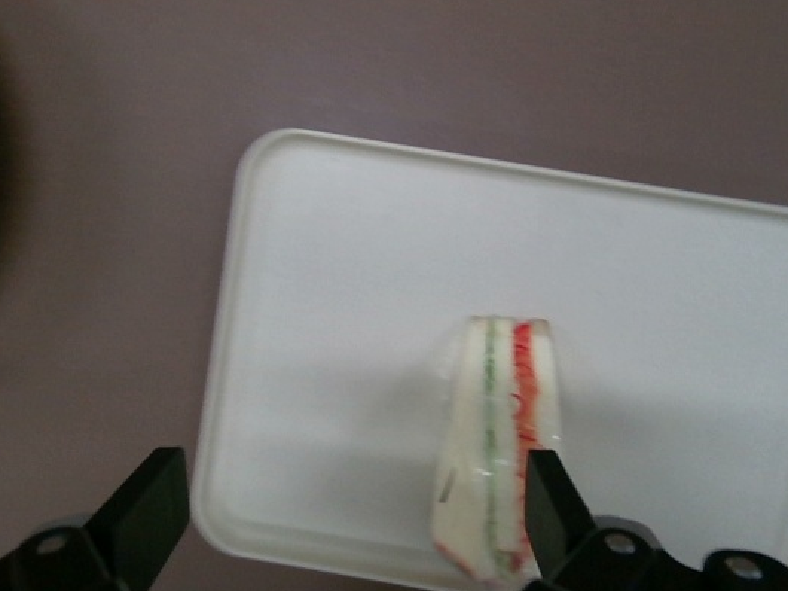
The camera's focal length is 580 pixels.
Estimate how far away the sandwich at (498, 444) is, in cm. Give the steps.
Real span ≈ 16.4 cm
Opposite edges: (483, 580), (513, 319)
Apparent span = √((513 - 483)² + (580 - 319)²) = 263 px
Distance = focal length × real span / apparent span = 580 × 16.4 / 263 = 36.2 cm
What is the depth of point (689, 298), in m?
0.350
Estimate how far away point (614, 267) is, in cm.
35.1
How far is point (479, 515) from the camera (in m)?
0.359
